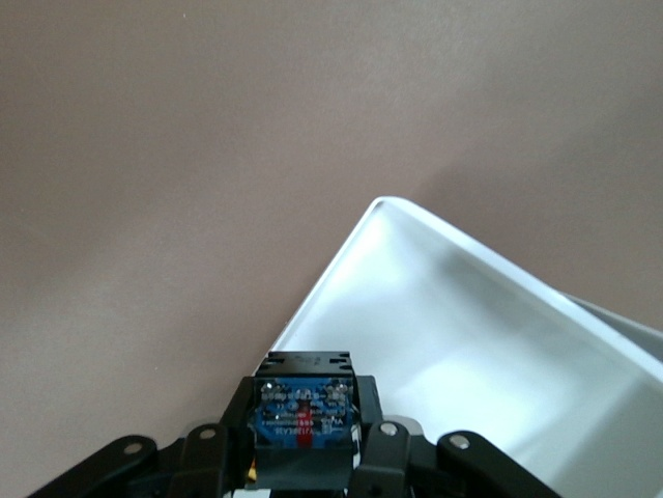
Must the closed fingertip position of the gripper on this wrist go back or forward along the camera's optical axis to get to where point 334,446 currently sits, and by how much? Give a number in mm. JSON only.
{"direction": "back", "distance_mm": 42}

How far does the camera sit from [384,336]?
0.246 metres

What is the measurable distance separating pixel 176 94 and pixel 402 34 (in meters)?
0.145

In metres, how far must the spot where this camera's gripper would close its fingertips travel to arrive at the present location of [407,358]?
0.099

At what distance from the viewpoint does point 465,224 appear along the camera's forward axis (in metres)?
0.261

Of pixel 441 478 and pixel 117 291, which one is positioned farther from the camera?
pixel 117 291

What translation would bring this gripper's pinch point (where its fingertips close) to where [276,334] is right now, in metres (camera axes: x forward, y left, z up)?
(0.108, 0.028, 0.003)

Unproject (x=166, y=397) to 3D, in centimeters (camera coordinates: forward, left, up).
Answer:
(27.2, 11.5, -10.1)

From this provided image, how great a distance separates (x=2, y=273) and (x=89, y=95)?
0.425 ft

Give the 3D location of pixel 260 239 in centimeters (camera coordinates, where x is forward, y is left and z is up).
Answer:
(26.3, 4.8, 0.8)

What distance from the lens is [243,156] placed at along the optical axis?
0.255 meters

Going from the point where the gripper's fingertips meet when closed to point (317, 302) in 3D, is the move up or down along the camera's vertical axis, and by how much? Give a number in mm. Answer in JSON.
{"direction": "up", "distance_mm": 27}

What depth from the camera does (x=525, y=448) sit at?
24.0cm

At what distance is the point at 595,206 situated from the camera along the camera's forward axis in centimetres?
26.0

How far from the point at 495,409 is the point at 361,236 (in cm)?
13.3

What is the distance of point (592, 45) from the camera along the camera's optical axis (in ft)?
0.806

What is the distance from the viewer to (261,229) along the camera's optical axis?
26.2 centimetres

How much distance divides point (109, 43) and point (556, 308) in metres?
0.319

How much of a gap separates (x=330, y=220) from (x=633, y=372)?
200mm

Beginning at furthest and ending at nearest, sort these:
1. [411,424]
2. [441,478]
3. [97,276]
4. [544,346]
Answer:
[97,276] > [544,346] > [411,424] > [441,478]

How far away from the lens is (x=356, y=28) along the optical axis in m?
0.244

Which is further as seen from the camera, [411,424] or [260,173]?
[260,173]

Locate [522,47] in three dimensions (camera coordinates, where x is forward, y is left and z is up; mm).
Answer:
(246, -117, 126)

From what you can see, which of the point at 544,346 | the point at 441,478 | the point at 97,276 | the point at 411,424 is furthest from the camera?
the point at 97,276

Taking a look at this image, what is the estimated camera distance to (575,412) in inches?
9.33

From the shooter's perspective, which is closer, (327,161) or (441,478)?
(441,478)

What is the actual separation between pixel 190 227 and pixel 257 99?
0.092 m
